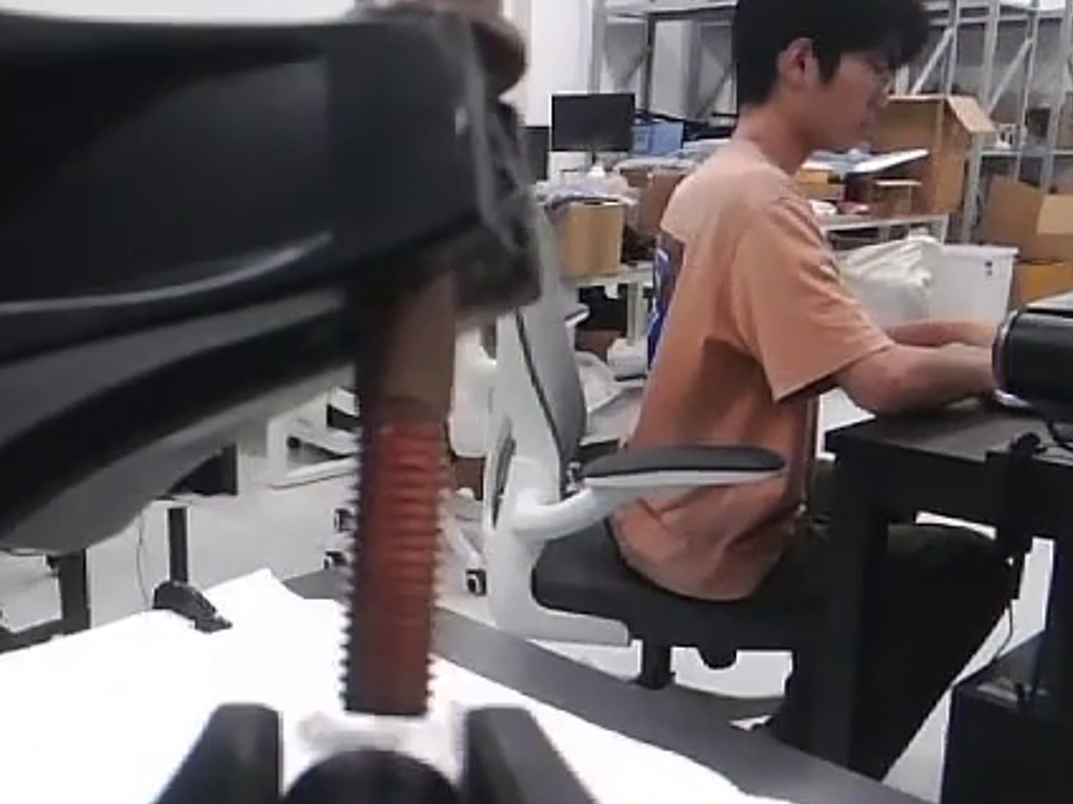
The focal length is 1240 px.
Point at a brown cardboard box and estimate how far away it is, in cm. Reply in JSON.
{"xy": [585, 223], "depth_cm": 363.4}
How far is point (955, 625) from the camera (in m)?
1.787
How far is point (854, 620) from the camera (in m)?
1.524
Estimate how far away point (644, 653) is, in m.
2.084
